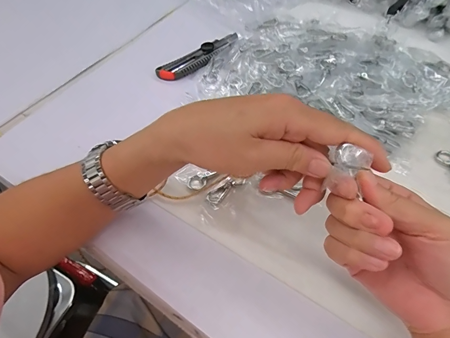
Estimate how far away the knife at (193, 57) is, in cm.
48.7
